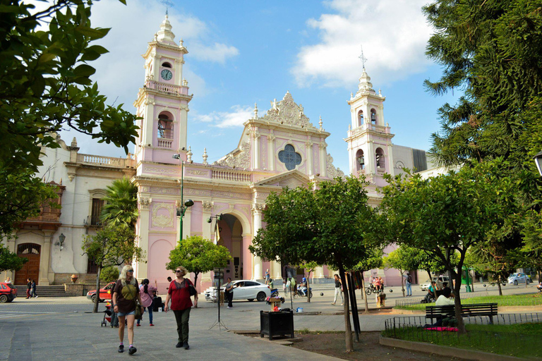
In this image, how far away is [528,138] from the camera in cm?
1027

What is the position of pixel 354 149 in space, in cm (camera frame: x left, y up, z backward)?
(-869, 326, -4291)

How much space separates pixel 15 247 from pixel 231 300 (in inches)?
744

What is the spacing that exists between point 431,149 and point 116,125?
15666 mm

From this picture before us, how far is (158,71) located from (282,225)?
26611mm

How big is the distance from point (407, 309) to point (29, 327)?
43.3 ft

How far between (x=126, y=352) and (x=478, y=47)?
12.9 metres

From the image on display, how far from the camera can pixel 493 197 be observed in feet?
27.9

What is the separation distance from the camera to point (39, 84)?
2648mm

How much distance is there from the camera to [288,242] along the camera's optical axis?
1003 cm

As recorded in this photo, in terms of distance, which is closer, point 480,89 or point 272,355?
point 272,355

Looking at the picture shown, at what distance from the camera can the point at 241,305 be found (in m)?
23.0

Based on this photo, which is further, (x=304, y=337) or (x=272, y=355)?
(x=304, y=337)

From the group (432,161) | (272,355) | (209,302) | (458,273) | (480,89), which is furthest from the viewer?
(209,302)

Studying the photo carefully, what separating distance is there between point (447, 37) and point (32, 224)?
2993 centimetres

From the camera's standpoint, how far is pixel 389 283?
132 feet

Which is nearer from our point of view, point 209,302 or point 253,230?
point 209,302

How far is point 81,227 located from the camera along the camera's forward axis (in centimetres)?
3225

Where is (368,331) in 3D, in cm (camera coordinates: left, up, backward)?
(-274, -422, -1155)

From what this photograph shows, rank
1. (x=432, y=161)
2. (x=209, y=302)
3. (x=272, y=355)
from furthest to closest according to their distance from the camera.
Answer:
(x=209, y=302)
(x=432, y=161)
(x=272, y=355)

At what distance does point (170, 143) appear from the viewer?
32.2 m

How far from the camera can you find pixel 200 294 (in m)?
29.8

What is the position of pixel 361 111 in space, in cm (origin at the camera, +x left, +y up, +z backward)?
(-952, 730, -4334)
